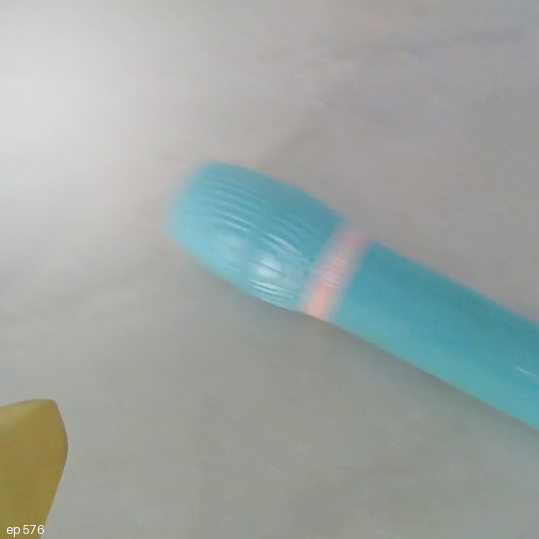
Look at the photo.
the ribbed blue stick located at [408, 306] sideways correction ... right 34 millimeters
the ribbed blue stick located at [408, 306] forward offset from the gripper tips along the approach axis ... 70 millimeters
